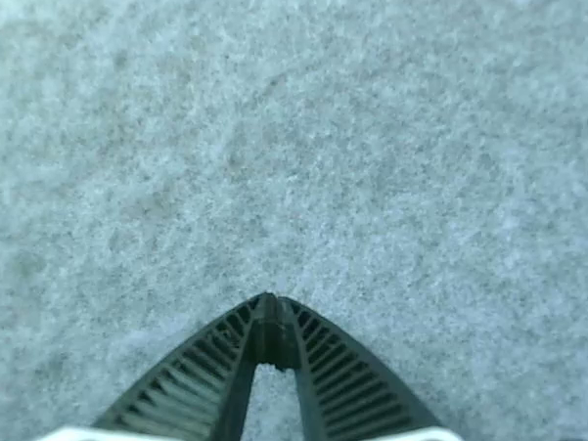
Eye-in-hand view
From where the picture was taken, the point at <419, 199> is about 134 mm away.
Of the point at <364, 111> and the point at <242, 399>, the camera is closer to the point at <242, 399>.
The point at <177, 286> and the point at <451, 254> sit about 85 mm from each other.
